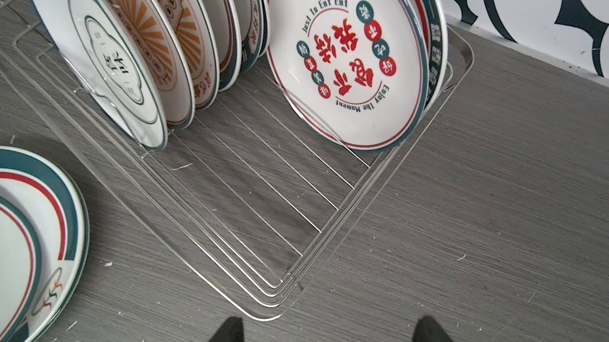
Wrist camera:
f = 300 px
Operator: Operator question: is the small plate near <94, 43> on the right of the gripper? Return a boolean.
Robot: False
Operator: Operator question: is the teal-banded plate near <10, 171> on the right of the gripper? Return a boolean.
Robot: False
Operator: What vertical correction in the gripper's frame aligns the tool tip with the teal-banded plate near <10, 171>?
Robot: Shift 62 millimeters down.
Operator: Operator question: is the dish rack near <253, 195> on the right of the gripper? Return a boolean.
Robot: False
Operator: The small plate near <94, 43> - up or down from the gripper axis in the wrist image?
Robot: It's up.
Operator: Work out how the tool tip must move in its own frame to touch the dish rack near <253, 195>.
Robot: Move 89 millimeters left, 109 millimeters down and 237 millimeters forward.
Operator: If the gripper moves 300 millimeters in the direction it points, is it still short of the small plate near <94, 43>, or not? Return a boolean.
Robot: False
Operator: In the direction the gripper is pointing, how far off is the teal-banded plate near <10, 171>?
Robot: The teal-banded plate near <10, 171>: 212 millimeters.
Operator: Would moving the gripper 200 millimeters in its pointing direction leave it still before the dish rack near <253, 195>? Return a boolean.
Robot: True
